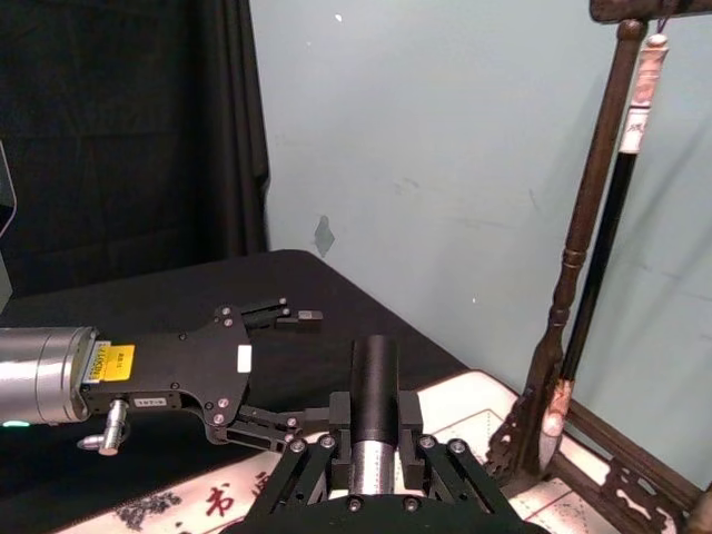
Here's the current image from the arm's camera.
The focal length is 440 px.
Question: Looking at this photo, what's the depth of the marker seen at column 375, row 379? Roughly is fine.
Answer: around 6 inches

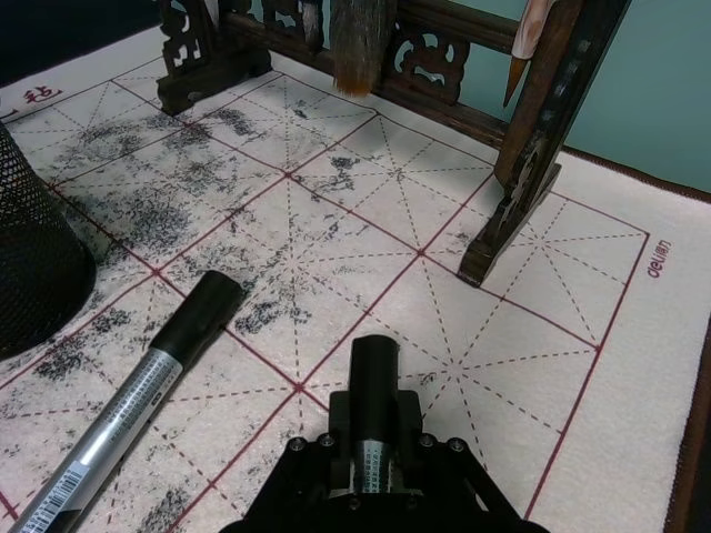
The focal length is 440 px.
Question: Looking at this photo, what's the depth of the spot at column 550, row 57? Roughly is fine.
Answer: around 7 inches

